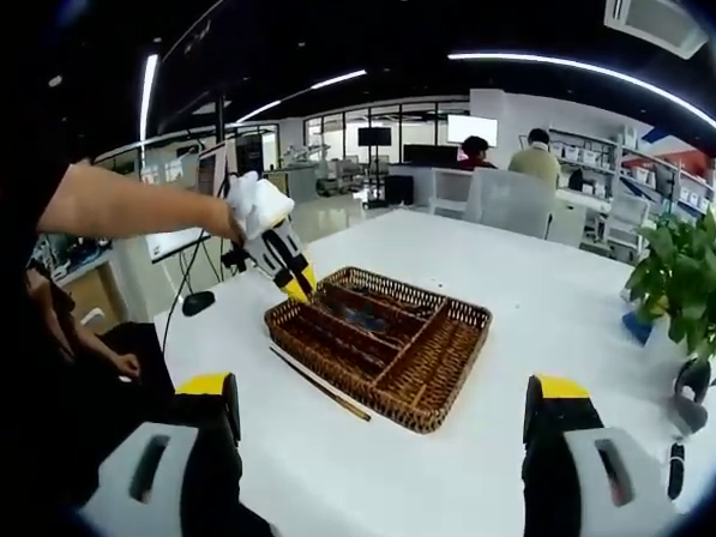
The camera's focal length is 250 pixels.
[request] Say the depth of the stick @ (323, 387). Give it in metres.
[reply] 0.36 metres, roughly.
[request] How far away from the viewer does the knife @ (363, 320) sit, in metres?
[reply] About 0.49 metres from the camera.
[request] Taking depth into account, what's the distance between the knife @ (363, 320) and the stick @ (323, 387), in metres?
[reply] Just about 0.17 metres.
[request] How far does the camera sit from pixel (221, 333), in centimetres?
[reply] Around 48 centimetres.
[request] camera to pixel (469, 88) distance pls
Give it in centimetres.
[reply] I'd say 397 centimetres.
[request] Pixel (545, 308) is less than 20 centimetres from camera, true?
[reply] No.
